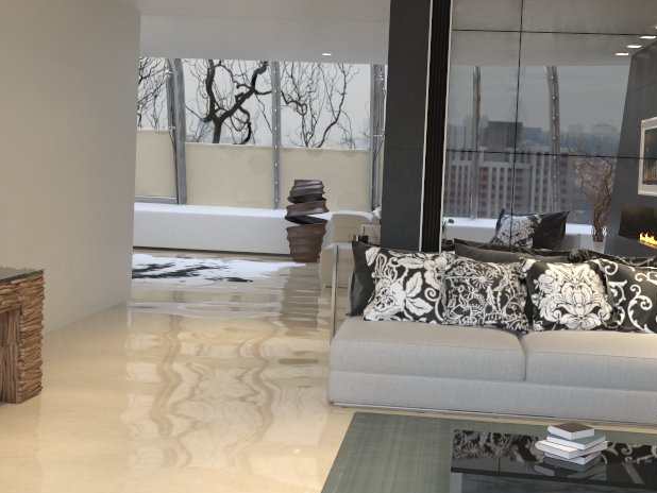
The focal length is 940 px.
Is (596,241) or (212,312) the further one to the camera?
(212,312)

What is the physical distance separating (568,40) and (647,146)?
943mm

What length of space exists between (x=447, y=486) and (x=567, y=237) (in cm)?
298

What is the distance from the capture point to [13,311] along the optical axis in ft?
17.8

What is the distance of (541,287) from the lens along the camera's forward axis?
6.15 meters

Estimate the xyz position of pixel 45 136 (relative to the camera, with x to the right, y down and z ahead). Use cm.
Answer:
(-222, -87, 740)

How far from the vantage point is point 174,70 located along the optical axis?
47.3ft

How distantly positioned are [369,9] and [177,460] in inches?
206

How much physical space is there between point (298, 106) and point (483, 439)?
422 inches

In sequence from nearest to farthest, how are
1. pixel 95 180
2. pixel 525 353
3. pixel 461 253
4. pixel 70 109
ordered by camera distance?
1. pixel 525 353
2. pixel 461 253
3. pixel 70 109
4. pixel 95 180

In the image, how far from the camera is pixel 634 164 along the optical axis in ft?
22.0

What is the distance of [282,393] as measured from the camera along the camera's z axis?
19.6 ft

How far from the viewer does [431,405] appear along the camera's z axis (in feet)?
18.4

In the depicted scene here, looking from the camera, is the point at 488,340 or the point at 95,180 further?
the point at 95,180

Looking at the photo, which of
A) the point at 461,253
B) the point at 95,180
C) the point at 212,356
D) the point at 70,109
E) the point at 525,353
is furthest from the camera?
the point at 95,180

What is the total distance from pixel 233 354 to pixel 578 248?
266 cm

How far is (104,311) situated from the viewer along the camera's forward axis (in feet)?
29.0

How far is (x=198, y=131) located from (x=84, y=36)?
273 inches

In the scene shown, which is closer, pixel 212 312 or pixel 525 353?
pixel 525 353

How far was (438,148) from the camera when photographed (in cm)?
686

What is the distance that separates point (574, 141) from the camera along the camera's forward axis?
265 inches

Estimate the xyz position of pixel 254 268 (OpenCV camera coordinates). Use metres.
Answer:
(-1.01, 0.29, 12.93)

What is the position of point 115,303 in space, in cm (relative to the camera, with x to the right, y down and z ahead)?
(-208, 55, 928)
